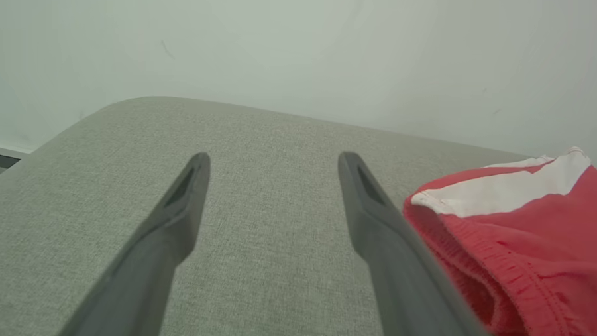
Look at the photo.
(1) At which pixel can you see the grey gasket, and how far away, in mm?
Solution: I can't tell, because I don't see any grey gasket.
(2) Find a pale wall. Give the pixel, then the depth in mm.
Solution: <270, 2>, 471 millimetres
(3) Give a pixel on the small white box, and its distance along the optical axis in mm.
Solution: This photo doesn't show any small white box.
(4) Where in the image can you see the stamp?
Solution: There isn't a stamp in this view.
